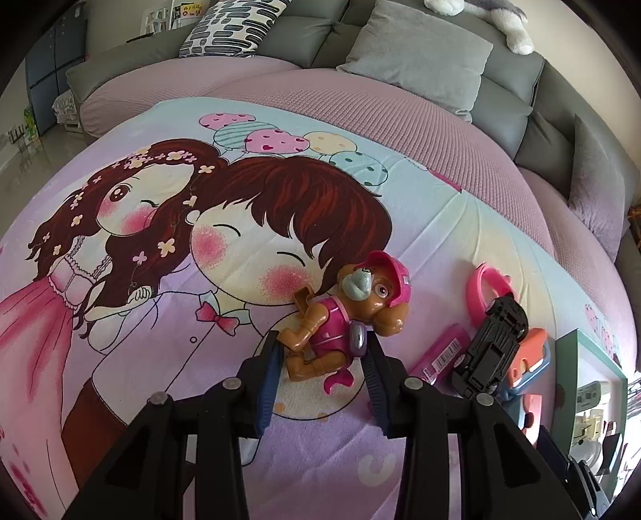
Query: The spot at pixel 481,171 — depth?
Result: 31.9 centimetres
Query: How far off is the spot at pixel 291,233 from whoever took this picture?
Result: 15.7 centimetres
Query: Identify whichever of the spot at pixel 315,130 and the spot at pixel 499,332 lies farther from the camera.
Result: the spot at pixel 315,130
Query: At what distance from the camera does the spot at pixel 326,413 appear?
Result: 11.0 centimetres
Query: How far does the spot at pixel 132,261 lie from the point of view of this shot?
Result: 12.6 centimetres
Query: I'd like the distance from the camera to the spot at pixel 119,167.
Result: 16.0 centimetres
